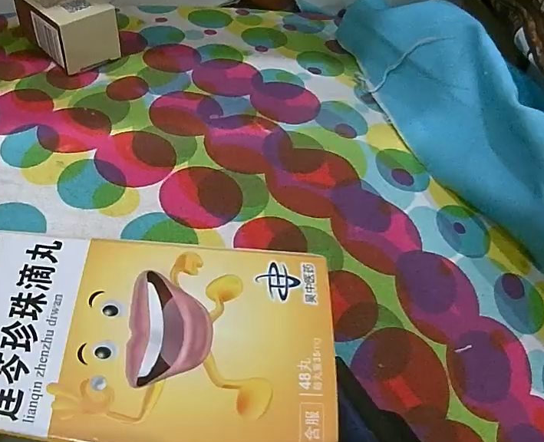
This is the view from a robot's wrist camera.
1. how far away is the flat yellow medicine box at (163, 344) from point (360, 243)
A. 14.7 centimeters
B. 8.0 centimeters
B
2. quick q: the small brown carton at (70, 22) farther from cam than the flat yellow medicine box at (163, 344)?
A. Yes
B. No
A
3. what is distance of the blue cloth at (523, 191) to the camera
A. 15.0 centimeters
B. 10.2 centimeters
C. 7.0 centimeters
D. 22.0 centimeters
A
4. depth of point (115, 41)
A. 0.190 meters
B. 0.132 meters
A
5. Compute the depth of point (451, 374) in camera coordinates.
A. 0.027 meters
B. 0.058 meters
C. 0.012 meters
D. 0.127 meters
D
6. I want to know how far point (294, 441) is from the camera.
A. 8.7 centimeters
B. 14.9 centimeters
A
